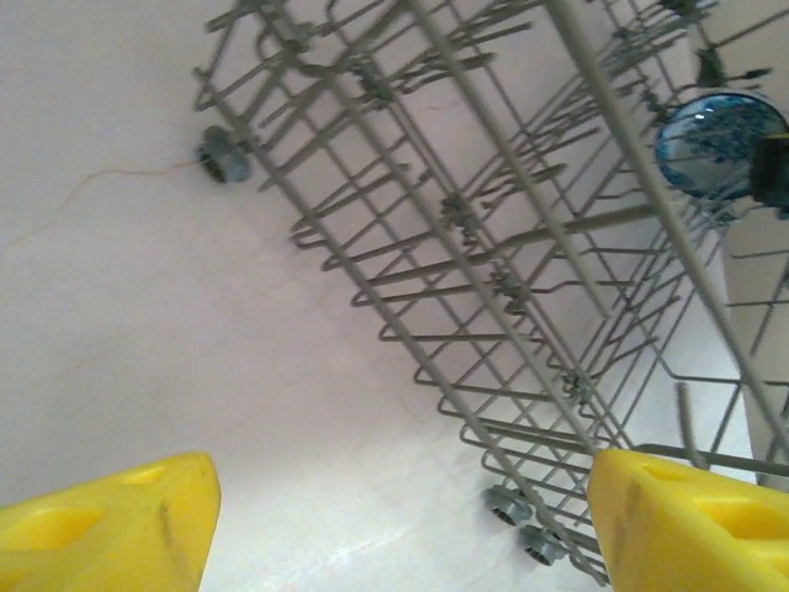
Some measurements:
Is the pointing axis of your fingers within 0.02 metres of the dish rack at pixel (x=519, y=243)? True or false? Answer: false
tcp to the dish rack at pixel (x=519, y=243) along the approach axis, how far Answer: The axial distance from the jaws to the dish rack at pixel (x=519, y=243) is 10.0 centimetres.
